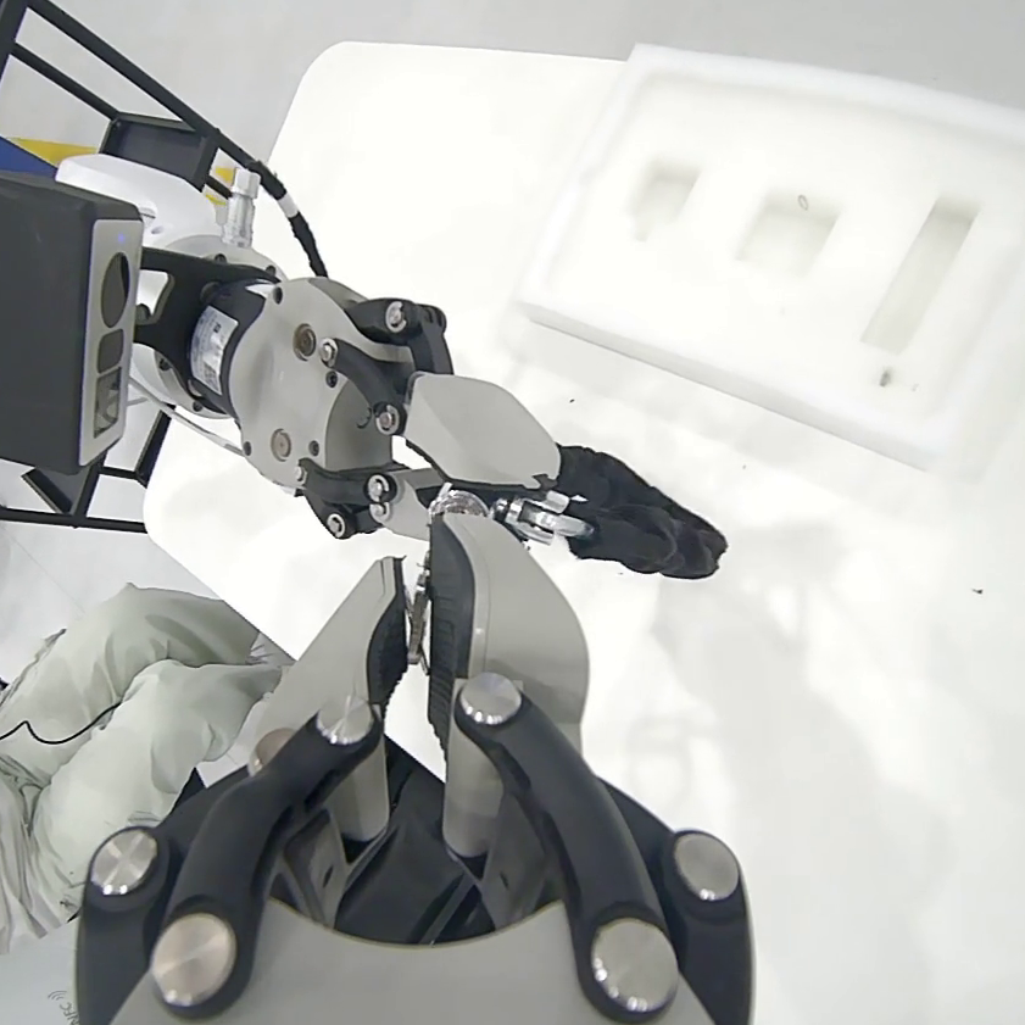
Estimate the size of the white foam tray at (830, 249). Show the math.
Actual span ≈ 30.0 cm
Opposite edges: (589, 141), (1019, 304)
Span in the image = √((1019 - 589)² + (304 - 141)²) = 460 px
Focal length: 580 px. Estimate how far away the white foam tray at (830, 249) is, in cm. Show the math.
Depth = focal length · actual span / span in the image = 580 · 30.0 / 460 = 37.8 cm
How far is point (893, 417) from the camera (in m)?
0.331
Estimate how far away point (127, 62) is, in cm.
83.7
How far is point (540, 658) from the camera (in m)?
0.099
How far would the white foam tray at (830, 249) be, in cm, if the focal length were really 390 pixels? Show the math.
Depth = focal length · actual span / span in the image = 390 · 30.0 / 460 = 25.4 cm
